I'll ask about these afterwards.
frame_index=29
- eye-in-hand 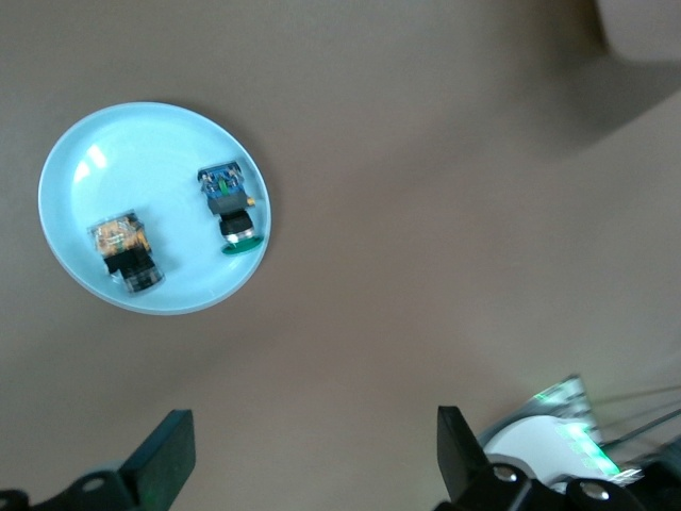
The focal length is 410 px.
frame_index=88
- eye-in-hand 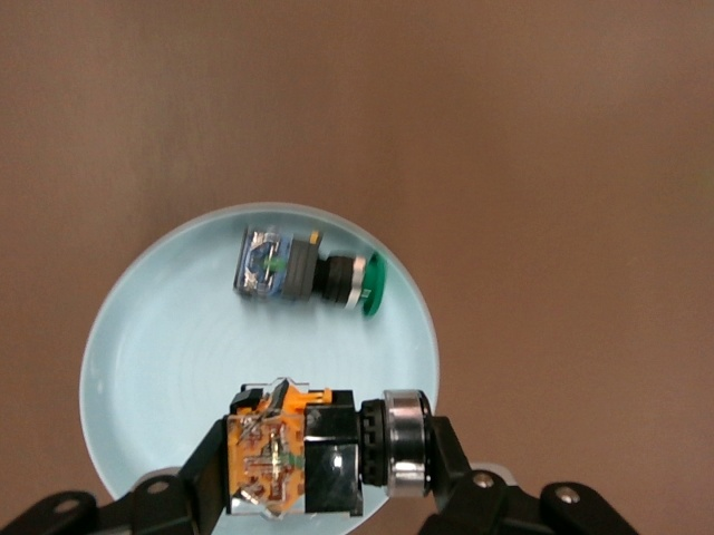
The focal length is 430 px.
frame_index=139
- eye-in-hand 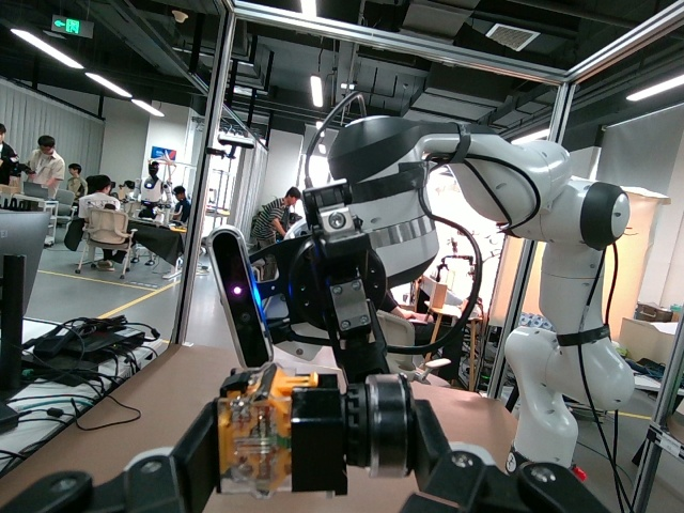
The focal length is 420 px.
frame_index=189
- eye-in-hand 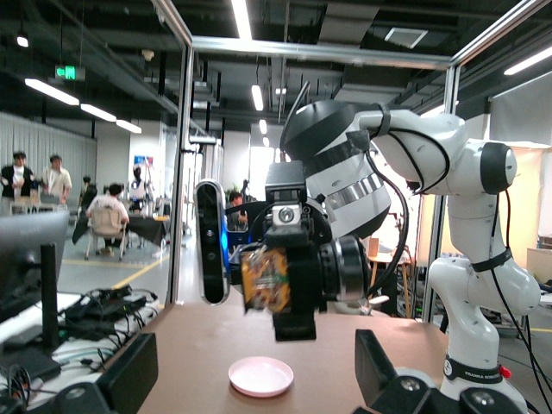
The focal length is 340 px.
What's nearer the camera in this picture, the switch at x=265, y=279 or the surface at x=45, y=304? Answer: switch at x=265, y=279
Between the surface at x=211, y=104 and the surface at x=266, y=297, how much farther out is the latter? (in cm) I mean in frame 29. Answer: 7
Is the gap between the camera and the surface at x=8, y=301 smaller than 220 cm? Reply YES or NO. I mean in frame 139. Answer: YES
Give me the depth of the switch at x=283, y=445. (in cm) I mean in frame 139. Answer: 13
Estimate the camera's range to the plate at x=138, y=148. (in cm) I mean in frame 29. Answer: 35
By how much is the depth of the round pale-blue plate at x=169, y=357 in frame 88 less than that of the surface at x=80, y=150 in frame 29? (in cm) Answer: 10
